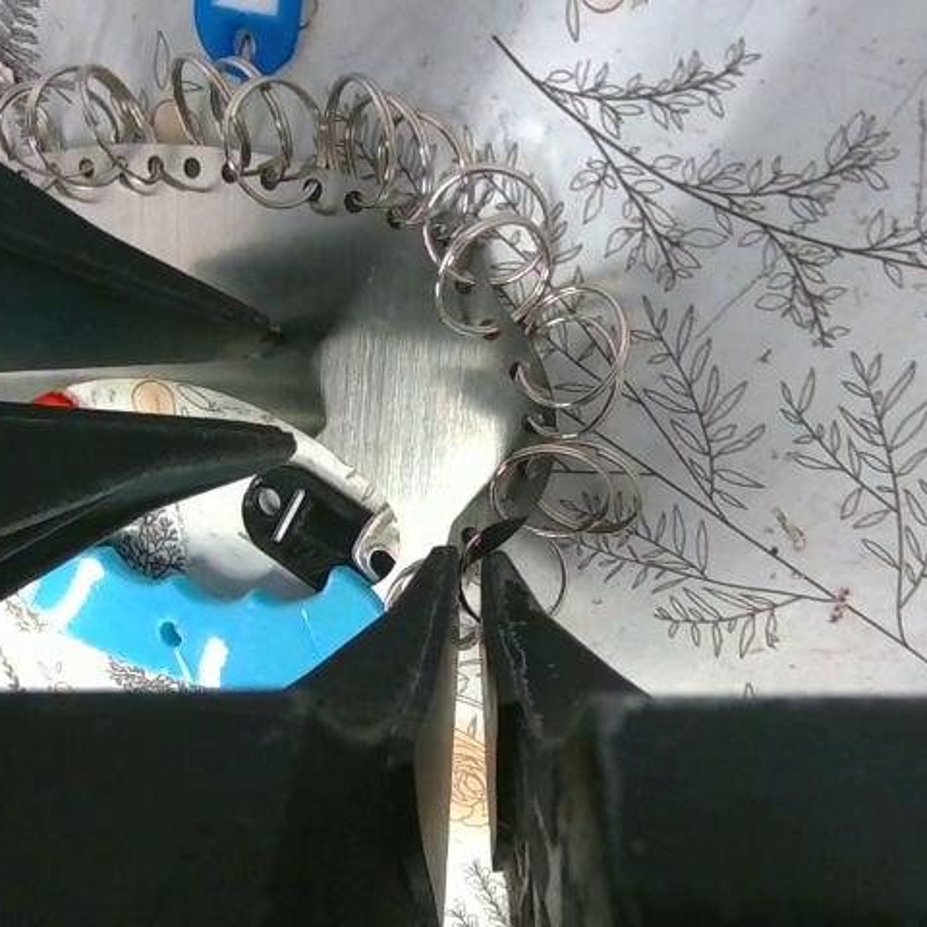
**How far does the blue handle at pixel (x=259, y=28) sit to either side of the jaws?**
left: 4 cm

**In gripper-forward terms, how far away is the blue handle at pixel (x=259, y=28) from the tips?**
7 cm

